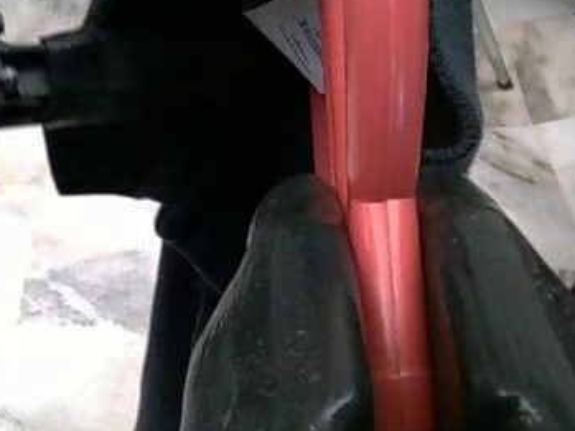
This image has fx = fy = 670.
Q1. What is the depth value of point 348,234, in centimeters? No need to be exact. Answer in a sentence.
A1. Point 348,234 has a depth from the camera of 8 centimeters.

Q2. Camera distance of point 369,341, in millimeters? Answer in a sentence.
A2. Point 369,341 is at a depth of 69 millimeters.

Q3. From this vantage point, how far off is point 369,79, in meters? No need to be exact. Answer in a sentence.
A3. The distance between the lens and point 369,79 is 0.07 meters.

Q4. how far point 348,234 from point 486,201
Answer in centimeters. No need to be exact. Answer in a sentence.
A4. A straight line from point 348,234 to point 486,201 would be 2 centimeters long.

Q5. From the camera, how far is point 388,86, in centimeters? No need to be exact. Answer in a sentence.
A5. Relative to the camera, point 388,86 sits at a depth of 7 centimeters.

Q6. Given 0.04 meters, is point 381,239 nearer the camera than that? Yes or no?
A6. No

